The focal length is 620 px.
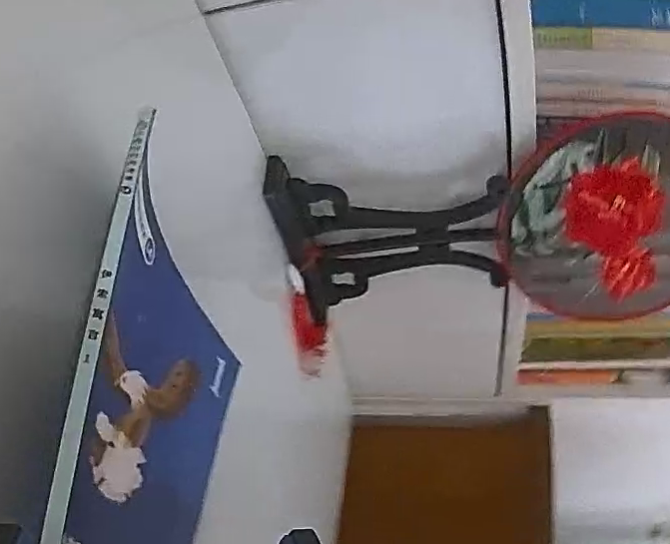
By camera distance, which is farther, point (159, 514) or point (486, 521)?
point (486, 521)

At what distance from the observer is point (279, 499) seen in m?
0.41

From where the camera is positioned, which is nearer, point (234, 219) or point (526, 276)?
point (234, 219)

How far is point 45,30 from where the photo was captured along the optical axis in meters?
0.18

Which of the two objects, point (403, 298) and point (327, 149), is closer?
point (327, 149)

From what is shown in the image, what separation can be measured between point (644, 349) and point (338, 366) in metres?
0.35

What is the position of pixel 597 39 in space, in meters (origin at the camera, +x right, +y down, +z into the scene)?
(0.188, -0.161, 0.373)

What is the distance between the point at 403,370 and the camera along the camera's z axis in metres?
0.64

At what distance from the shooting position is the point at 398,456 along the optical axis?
2.187 feet

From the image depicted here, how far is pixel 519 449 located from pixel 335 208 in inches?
15.03

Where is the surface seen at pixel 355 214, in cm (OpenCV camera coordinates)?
(1.6, -4.2, 44.4)

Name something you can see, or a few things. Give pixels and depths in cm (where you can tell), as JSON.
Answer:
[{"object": "round fan", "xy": [621, 219], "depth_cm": 42.2}, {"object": "blue book", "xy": [142, 478]}]

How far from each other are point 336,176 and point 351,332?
19.7cm

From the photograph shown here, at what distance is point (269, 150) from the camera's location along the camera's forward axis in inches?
16.54

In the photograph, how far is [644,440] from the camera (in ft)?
2.34

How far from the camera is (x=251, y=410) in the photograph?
1.173 ft

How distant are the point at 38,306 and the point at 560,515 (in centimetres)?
95.5

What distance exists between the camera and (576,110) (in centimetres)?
41.9
